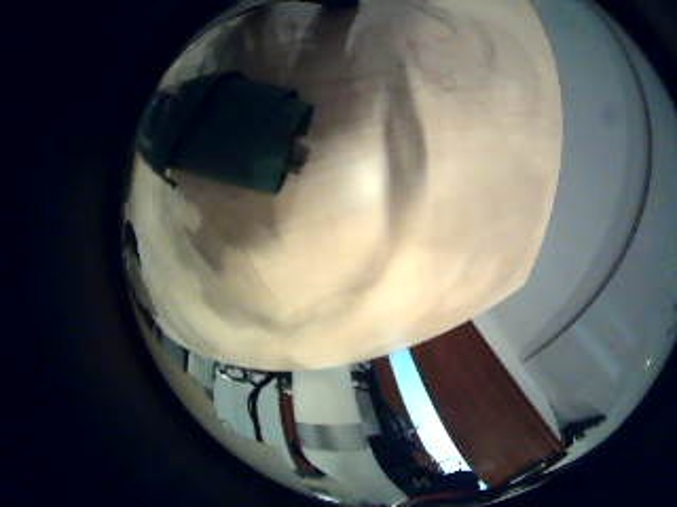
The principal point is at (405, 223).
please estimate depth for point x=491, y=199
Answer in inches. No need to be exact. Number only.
4
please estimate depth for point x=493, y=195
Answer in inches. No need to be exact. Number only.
4
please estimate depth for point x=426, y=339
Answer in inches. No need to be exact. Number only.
6
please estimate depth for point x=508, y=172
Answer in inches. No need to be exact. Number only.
4
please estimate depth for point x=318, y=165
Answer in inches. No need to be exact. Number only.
2
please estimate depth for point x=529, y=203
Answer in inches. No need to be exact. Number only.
5
